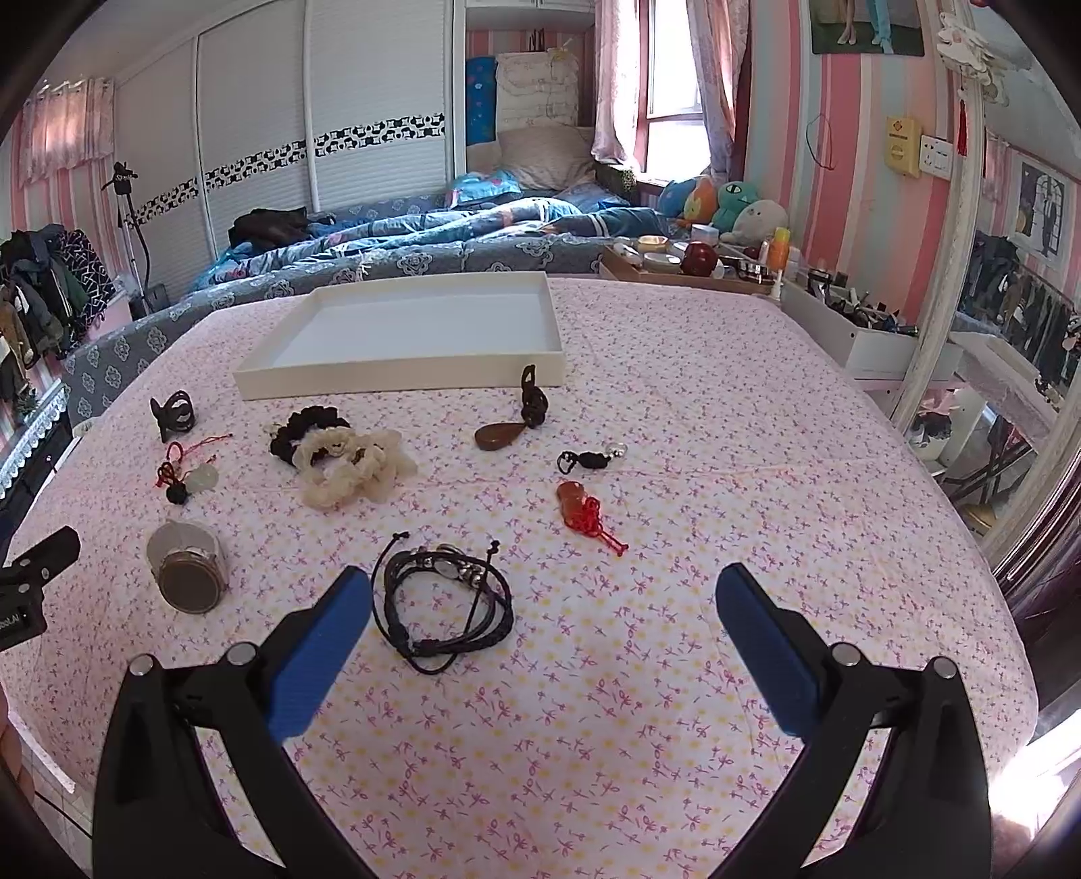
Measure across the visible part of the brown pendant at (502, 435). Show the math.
True span ≈ 3.3 cm
Opposite edges: (475, 438), (520, 434)
Apparent span = √((520 − 475)² + (438 − 434)²) = 45 px
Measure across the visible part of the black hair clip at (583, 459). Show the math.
True span ≈ 5.0 cm
Opposite edges: (557, 464), (625, 453)
Apparent span = √((625 − 557)² + (464 − 453)²) = 69 px
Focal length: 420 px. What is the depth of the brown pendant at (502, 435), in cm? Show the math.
Distance from the camera = focal length × true span / apparent span = 420 × 3.3 / 45 = 30.8 cm
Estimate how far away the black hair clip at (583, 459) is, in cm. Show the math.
Distance from the camera = focal length × true span / apparent span = 420 × 5.0 / 69 = 30.4 cm
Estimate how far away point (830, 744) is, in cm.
4.0
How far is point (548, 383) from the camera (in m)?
0.365
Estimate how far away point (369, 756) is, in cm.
13.6
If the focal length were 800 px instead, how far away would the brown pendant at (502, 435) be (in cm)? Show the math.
Distance from the camera = focal length × true span / apparent span = 800 × 3.3 / 45 = 58.7 cm
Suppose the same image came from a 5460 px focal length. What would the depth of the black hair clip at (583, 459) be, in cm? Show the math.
Distance from the camera = focal length × true span / apparent span = 5460 × 5.0 / 69 = 395.7 cm
